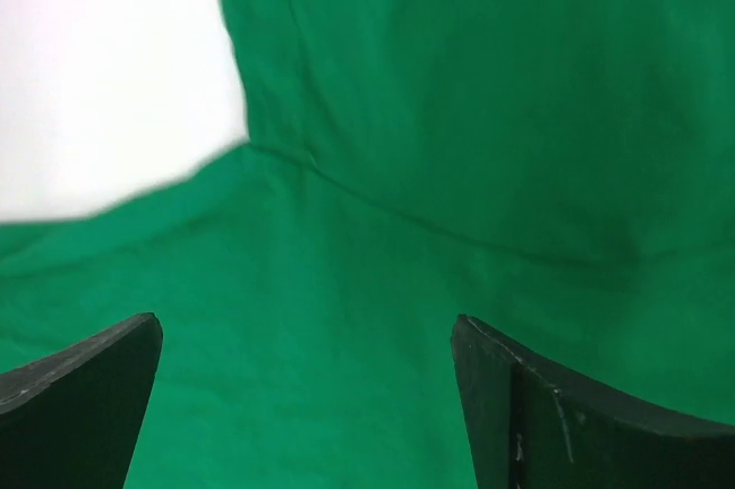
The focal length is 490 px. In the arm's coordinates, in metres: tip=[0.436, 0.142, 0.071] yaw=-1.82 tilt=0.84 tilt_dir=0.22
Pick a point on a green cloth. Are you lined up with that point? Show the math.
Green cloth: at (519, 163)
Going straight down, the gripper lands at: (363, 296)
Gap right in the image ~ 0.056 m
Gap up in the image ~ 0.050 m
Image right, in the arm's axes = (cos(yaw), sin(yaw)) = (cos(-1.82), sin(-1.82)) = (-0.247, -0.969)
Image up, in the arm's axes = (-sin(yaw), cos(yaw)) = (0.969, -0.247)
Move = gap right * image right + gap up * image up = 0.056 * (-0.247, -0.969) + 0.050 * (0.969, -0.247) = (0.035, -0.067) m
New position = tip + move = (0.436, 0.142) + (0.035, -0.067) = (0.471, 0.075) m
Length of the move = sqrt(0.035**2 + (-0.067)**2) = 0.076 m
Lined up (within 0.02 m)? 0.076 >= 0.02, so no
